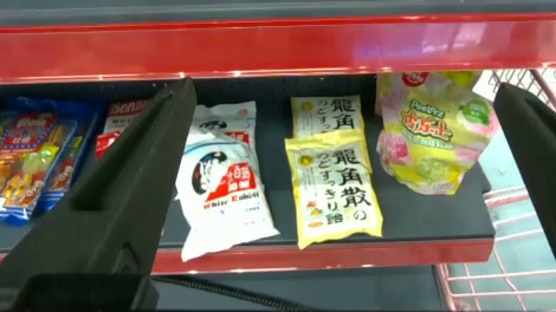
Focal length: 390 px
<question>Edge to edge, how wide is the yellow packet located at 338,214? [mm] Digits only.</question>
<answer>117</answer>
